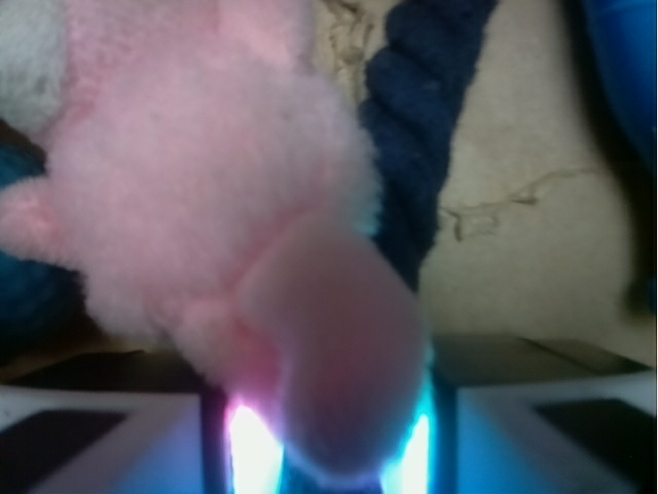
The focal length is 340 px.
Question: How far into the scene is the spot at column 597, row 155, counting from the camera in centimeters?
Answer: 7.8

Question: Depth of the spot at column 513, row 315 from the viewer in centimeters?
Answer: 8.3

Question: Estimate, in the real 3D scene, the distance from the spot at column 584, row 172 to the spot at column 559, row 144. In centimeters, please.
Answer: 0.9

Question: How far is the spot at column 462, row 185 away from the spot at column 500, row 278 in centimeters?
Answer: 2.5

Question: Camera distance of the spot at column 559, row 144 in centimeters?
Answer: 7.9

